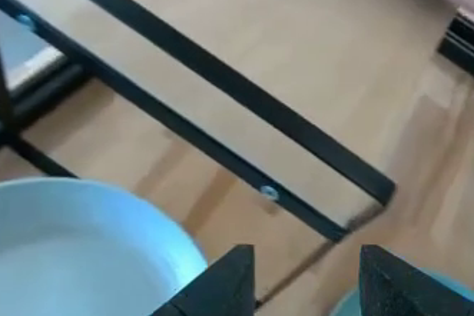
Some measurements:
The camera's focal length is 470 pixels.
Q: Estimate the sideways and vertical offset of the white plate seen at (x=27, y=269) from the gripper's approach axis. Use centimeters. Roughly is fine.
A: Left: 16 cm; down: 9 cm.
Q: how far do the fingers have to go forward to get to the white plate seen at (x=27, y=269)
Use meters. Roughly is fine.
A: 0.15 m.
